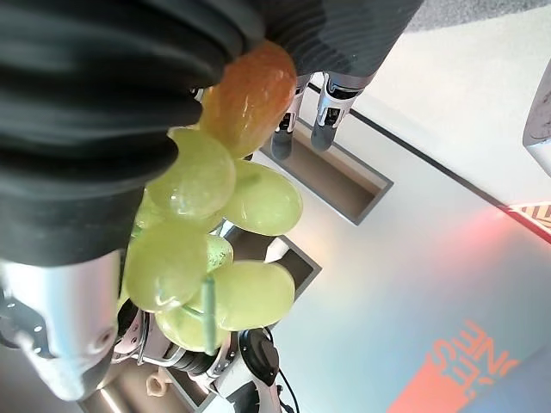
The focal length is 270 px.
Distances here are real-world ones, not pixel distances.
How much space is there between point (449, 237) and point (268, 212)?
1.421 metres

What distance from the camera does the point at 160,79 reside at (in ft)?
0.172

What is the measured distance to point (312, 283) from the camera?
4.261 ft

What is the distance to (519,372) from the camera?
1.074 meters

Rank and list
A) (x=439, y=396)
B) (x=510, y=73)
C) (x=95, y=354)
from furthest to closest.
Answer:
(x=439, y=396), (x=510, y=73), (x=95, y=354)

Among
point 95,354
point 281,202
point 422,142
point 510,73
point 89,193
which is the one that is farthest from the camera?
point 422,142

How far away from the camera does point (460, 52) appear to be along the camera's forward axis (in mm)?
860

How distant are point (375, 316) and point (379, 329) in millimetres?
54

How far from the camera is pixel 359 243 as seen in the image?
1309 millimetres

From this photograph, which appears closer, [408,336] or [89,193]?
[89,193]

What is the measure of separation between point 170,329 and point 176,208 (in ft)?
0.191

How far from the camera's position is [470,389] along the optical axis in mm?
1097

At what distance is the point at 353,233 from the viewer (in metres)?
1.326

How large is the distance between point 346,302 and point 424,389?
1.451ft

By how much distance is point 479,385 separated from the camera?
109.4cm

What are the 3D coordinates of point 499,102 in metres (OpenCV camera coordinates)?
(0.792, -0.395, 0.903)

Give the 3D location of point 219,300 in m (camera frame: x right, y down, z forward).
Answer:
(-0.016, 0.030, 0.104)

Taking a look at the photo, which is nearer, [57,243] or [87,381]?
[57,243]

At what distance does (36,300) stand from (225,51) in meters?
0.068

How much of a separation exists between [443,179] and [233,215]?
1505 millimetres

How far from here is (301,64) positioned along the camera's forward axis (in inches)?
3.63

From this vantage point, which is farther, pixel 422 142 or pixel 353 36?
pixel 422 142

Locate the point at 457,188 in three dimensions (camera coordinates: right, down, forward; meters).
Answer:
(0.924, -0.154, 1.291)
